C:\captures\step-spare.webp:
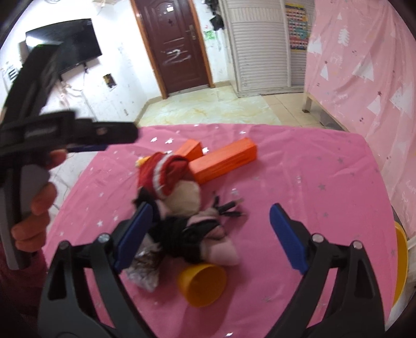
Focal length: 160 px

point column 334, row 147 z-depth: 199 millimetres
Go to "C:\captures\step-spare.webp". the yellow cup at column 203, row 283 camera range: 103 millimetres
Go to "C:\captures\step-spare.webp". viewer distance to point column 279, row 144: 229 millimetres
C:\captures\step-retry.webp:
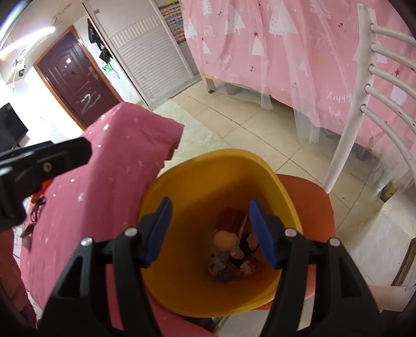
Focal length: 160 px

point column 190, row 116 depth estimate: 1586 millimetres
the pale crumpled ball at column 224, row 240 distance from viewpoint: 328 millimetres
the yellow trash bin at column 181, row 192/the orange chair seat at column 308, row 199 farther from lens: the orange chair seat
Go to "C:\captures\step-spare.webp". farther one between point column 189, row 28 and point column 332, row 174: point column 189, row 28
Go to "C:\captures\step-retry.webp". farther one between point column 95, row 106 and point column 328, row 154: point column 95, row 106
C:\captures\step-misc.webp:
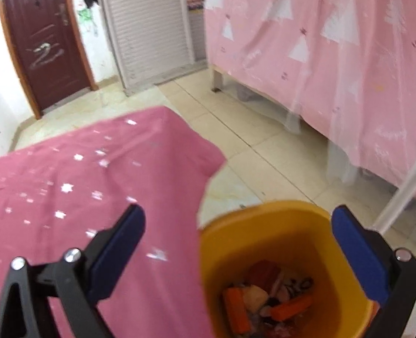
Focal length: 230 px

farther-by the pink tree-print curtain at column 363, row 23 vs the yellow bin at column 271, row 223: 288 millimetres
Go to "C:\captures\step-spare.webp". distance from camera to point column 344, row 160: 179 millimetres
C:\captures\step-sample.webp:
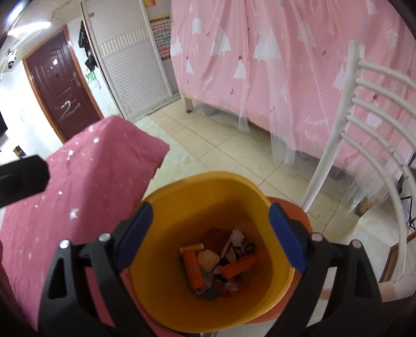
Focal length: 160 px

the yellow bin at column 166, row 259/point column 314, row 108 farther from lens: point column 314, row 108
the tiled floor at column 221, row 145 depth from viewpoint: 1308 millimetres
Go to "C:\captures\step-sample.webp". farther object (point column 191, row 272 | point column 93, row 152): point column 191, row 272
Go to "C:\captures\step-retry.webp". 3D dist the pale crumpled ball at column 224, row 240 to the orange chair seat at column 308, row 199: 222 millimetres
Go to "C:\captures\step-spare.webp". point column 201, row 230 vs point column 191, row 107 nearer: point column 201, row 230
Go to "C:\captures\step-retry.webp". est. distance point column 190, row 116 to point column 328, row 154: 1299 millimetres
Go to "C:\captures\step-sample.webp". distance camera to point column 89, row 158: 170 millimetres
